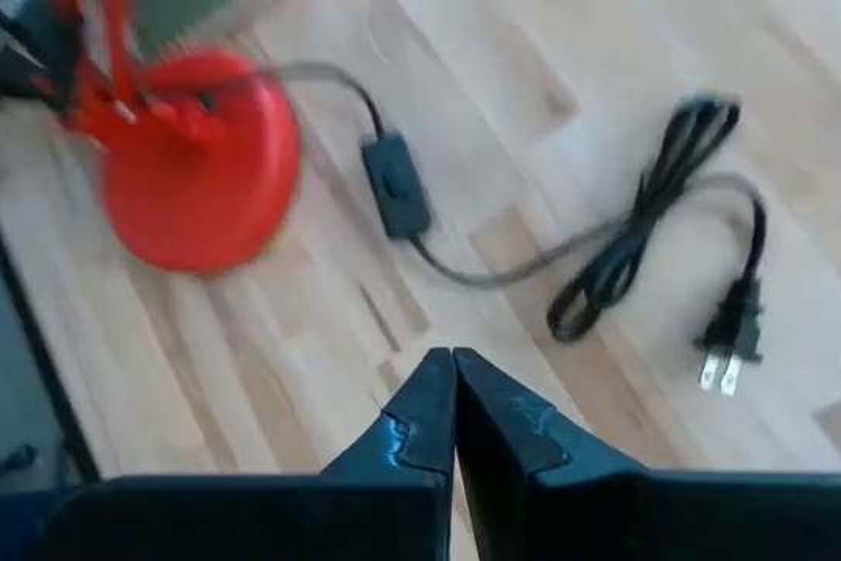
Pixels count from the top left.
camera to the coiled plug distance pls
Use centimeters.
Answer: About 23.4 centimetres.
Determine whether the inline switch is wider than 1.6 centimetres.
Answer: Yes
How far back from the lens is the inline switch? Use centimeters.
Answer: The inline switch sits about 28.1 centimetres away.
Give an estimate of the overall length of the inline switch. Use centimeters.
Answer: 7.0 centimetres or so.
